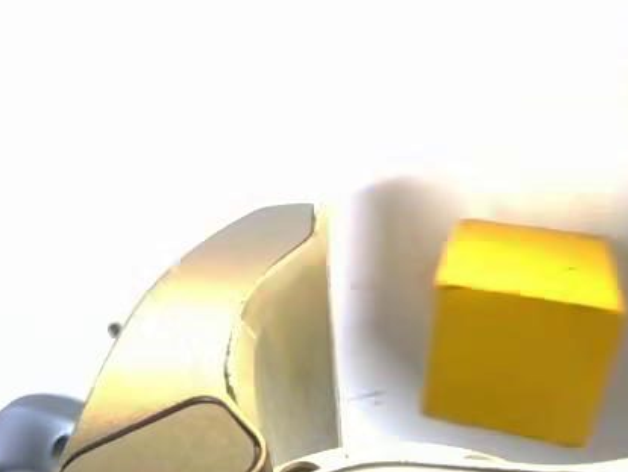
The range from the camera to point <545, 325> is 13.1 centimeters.
Point <216, 214> appears at a camera distance of 19.7 centimeters.
Checking point <545, 287> against point <102, 431>, the farther from the camera turns out to be point <545, 287>.
Point <81, 151> appears at a camera distance of 20.5 centimeters.
Measured in 3D, the distance from point <102, 431> to point <81, 151> is 15.4 centimeters.
The depth of point <161, 386> is 7.6 centimeters.
The actual distance between point <545, 287> and point <76, 398> is close to 20.9 centimeters.
